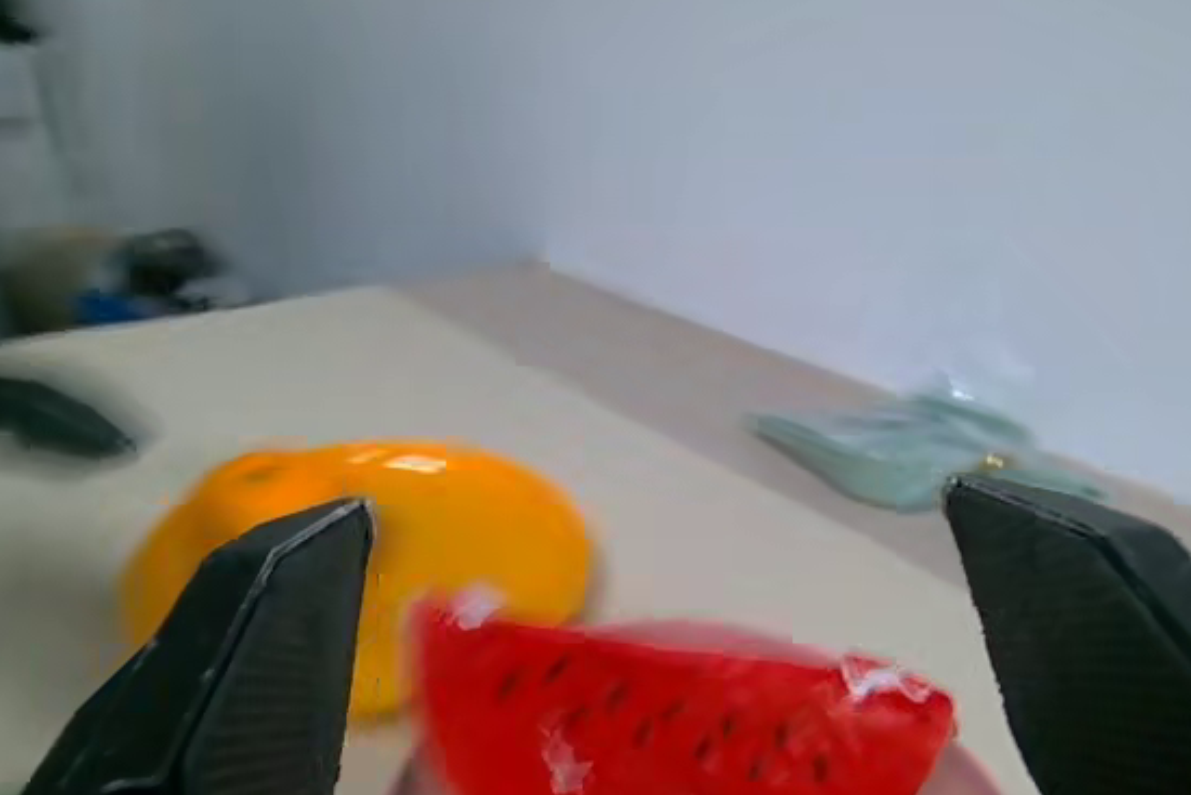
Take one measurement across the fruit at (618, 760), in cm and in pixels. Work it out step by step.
Physical size ≈ 13.5 cm
Edges: (425, 747), (924, 783)
Size in the image = √((924 − 425)² + (783 − 747)²) = 500 px
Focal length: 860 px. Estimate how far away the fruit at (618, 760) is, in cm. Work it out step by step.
Depth = focal length × physical size / size in the image = 860 × 13.5 / 500 = 23.2 cm
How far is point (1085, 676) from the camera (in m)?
0.075
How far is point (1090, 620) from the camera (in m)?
0.074
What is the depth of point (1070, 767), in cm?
7.7
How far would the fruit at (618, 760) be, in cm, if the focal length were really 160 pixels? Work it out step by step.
Depth = focal length × physical size / size in the image = 160 × 13.5 / 500 = 4.3 cm
